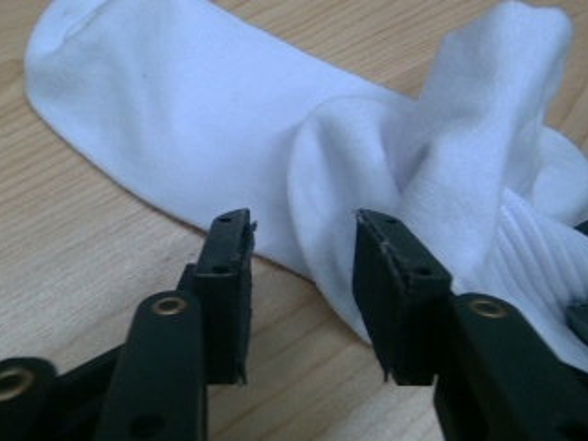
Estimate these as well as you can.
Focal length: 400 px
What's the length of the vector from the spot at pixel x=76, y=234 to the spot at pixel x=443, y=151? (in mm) 101 mm
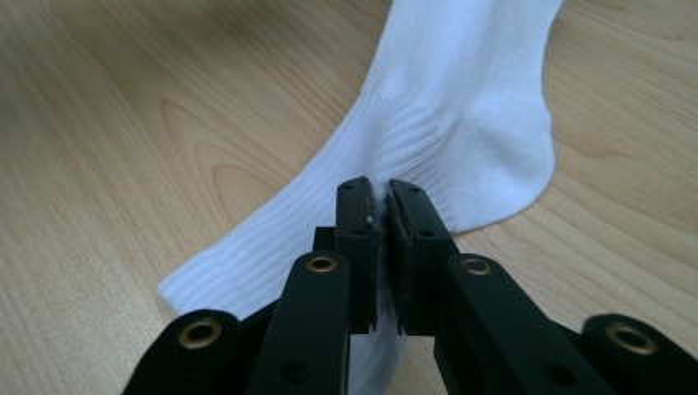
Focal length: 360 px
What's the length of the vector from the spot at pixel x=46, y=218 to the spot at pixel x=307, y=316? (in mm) 127 mm
